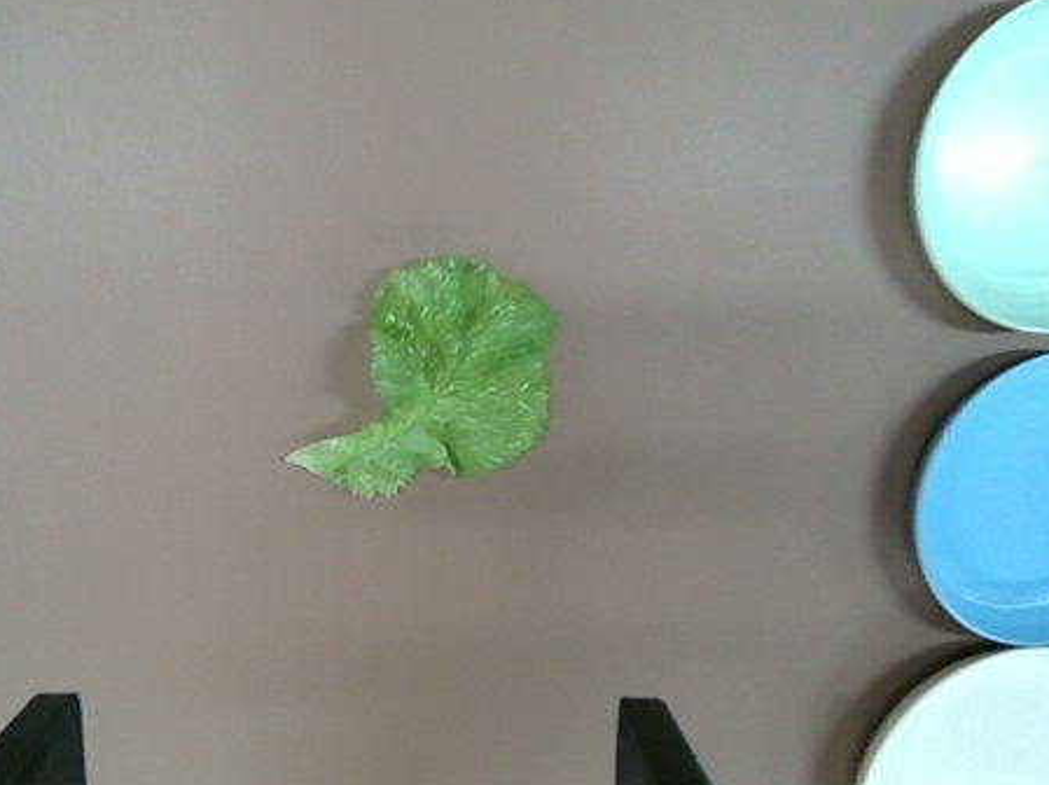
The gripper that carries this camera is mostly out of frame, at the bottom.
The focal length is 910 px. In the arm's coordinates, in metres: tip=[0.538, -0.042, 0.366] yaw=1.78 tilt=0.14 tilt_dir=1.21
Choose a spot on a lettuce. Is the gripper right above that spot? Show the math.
Lettuce: pixel (461, 370)
Spot straight below the gripper: (316, 413)
Gap right in the image: about 0.085 m
Gap up in the image: about 0.023 m
Image right, in the arm's axes = (cos(yaw), sin(yaw)) = (cos(1.78), sin(1.78)) = (-0.208, 0.978)
Image up, in the arm's axes = (-sin(yaw), cos(yaw)) = (-0.978, -0.208)
Move = gap right * image right + gap up * image up = 0.085 * (-0.208, 0.978) + 0.023 * (-0.978, -0.208) = (-0.040, 0.078) m
Goal = tip + move = (0.538, -0.042) + (-0.040, 0.078) = (0.498, 0.036) m
Distance to move = sqrt((-0.040)^2 + 0.078^2) = 0.088 m
Lined up (within 0.02 m)? 0.088 >= 0.02, so no
